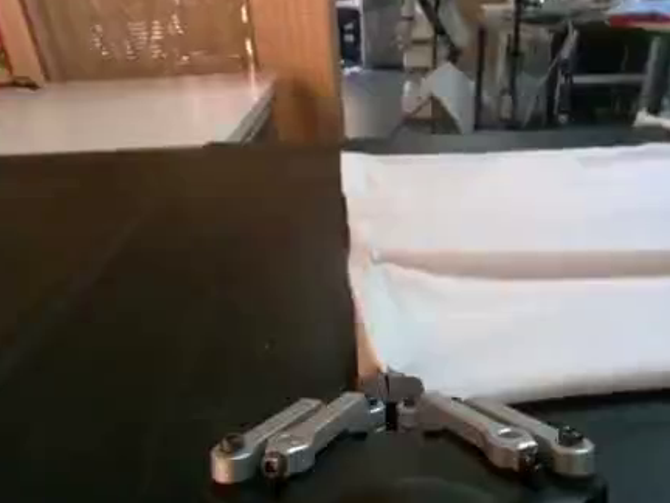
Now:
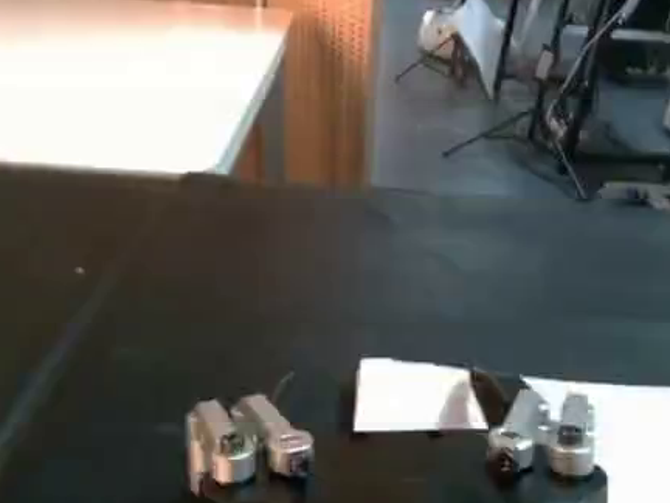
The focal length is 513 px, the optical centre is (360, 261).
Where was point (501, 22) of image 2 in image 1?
[472, 82]
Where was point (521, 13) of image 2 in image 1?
[490, 73]
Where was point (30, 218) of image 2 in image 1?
[116, 171]
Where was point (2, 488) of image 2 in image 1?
[130, 243]
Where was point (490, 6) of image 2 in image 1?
[461, 70]
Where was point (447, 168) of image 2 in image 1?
hidden
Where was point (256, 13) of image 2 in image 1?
[249, 75]
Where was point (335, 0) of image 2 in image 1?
[306, 57]
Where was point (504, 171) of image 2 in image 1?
hidden
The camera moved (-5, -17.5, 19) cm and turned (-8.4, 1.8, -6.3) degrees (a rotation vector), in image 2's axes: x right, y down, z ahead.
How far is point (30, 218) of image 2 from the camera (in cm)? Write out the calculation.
In image 1: (116, 171)
Lens distortion: small
Without the rotation = (116, 171) rotated by (8.4, -1.8, 6.3) degrees = (101, 60)
Disparity in y = 60 - 218 = -158 px
Pixels from centre = 60 - 261 = -201 px
Depth = (focal length · move down - pixels from centre · move ahead) / disparity = (513 · (-17.5) - (-201) · 19) / (-158) = (-8977.5 - (-3819)) / (-158) = -5158.5 / (-158) = 32.6 cm
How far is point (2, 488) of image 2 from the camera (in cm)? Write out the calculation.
In image 1: (130, 243)
Lens distortion: small
Without the rotation = (130, 243) rotated by (8.4, -1.8, 6.3) degrees = (113, 139)
Disparity in y = 139 - 488 = -349 px
Pixels from centre = 139 - 261 = -122 px
Depth = (focal length · move down - pixels from centre · move ahead) / disparity = (513 · (-17.5) - (-122) · 19) / (-349) = (-8977.5 - (-2318)) / (-349) = -6659.5 / (-349) = 19.1 cm
